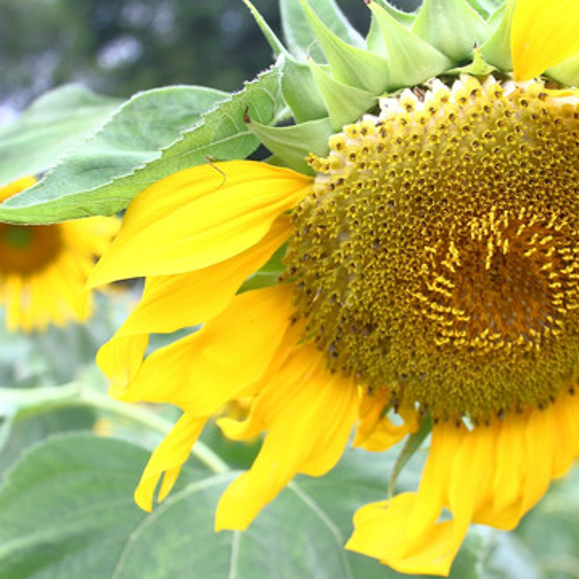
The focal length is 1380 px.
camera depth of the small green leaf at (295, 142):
517 mm.
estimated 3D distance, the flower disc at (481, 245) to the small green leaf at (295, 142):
81 mm.
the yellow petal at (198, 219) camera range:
499 mm.
